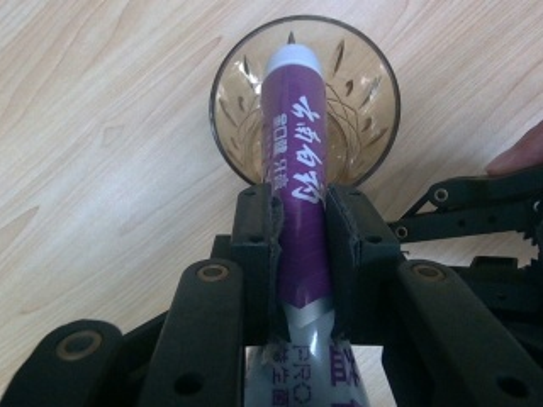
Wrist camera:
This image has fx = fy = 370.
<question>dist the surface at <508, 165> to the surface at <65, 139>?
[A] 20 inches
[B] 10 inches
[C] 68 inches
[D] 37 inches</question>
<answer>B</answer>
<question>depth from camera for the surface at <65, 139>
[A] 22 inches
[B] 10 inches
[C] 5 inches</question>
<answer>B</answer>
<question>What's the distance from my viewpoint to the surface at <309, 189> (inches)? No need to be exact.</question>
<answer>4 inches</answer>
